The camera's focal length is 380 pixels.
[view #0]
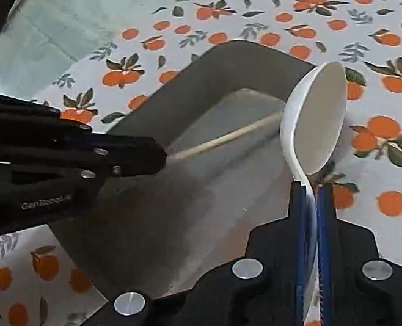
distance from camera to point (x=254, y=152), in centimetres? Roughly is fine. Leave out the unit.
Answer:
29
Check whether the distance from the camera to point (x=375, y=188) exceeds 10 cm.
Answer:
yes
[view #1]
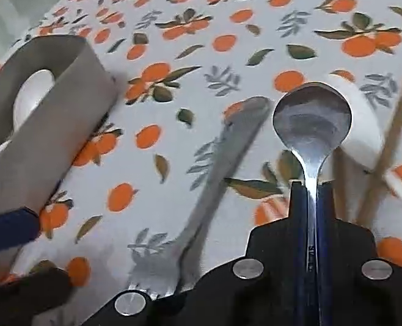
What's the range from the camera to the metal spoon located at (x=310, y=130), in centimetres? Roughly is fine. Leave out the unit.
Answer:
13
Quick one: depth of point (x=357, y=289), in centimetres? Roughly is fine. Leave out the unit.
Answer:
7
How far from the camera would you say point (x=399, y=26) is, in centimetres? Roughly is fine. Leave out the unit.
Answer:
23
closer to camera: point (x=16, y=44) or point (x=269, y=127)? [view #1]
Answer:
point (x=269, y=127)
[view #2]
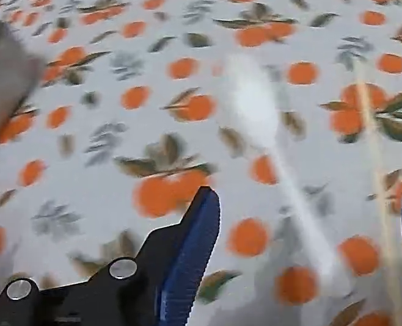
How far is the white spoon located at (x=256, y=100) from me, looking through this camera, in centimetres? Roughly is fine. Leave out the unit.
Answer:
23
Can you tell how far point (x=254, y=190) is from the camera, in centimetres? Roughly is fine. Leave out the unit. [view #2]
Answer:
20
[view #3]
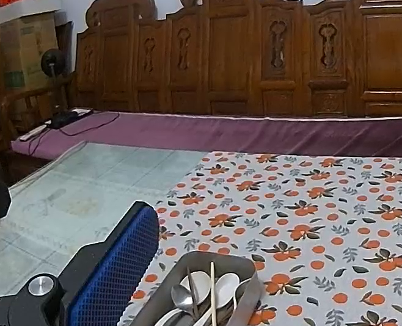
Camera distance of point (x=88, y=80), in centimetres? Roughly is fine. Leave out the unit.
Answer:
215
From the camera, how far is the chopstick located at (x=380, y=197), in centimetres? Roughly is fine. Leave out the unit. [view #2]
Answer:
18
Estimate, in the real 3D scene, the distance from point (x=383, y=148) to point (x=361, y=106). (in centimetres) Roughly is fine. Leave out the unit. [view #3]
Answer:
35
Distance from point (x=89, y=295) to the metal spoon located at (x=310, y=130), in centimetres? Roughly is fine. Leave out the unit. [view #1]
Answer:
16
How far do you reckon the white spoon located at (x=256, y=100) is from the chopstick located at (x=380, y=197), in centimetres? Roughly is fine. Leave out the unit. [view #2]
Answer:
10
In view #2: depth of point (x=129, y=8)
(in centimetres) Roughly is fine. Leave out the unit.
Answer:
34
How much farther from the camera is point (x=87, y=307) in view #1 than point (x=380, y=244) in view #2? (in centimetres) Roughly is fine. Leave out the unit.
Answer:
4
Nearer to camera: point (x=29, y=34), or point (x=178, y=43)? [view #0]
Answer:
point (x=178, y=43)
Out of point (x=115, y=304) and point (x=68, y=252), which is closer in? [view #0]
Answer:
point (x=115, y=304)
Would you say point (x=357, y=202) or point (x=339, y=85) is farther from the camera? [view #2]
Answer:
point (x=339, y=85)
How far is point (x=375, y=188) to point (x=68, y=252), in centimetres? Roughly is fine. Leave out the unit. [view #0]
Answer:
21
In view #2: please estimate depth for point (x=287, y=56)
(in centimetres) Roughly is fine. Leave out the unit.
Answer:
25
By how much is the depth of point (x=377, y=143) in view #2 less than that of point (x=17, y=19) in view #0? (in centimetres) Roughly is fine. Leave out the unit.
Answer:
41
